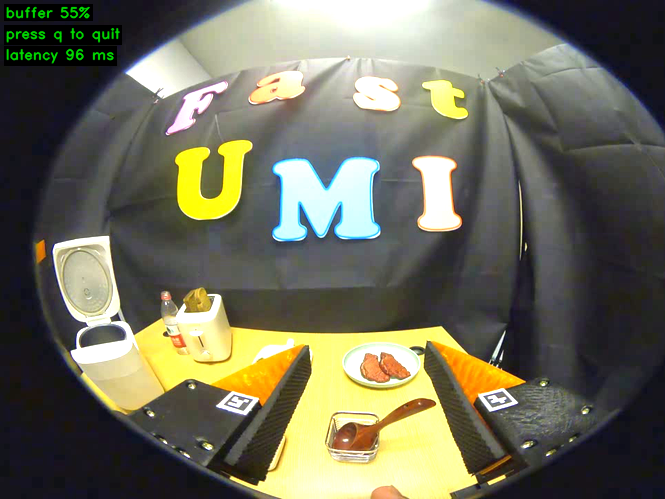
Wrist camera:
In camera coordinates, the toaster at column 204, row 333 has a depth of 0.474 m.
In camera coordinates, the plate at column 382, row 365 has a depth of 0.474 m.
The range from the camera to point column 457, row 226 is 0.663 m.
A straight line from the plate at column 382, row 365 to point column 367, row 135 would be 0.801 m long.
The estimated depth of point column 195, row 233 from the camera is 0.700 m.
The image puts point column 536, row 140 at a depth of 0.463 m.
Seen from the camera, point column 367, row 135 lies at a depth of 0.670 m.
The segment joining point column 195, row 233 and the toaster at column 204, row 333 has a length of 0.412 m.
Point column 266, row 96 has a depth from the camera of 0.655 m.
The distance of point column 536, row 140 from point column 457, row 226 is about 0.550 m.
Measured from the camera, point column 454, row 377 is 0.081 m away.
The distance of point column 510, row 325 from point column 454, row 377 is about 0.820 m.
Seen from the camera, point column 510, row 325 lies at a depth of 0.587 m.
